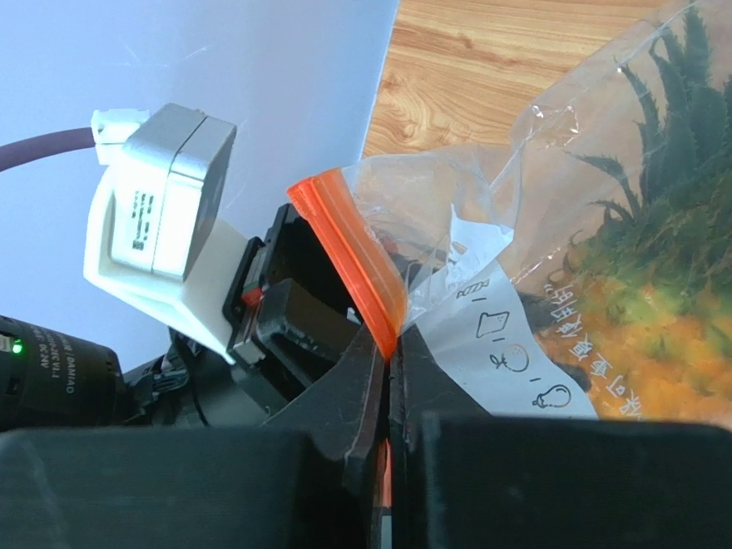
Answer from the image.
Please tell me the depth of the point at <264, 309> as seen from the camera. Report lengths in cm.
Looks like 17.7 cm.
Please give distance of the point at <372, 263> from the point at <47, 221>. Report lengths in cm.
Close to 49.8 cm.
Which of the point at <372, 263> and the point at <259, 18> is the camera farther from?
That would be the point at <259, 18>.
Give me the depth of the point at <12, 280>. Report lengths in cm.
Close to 52.5 cm.
What's the distance from my viewpoint to the point at <227, 106>, in cm?
I'd say 56.0 cm.
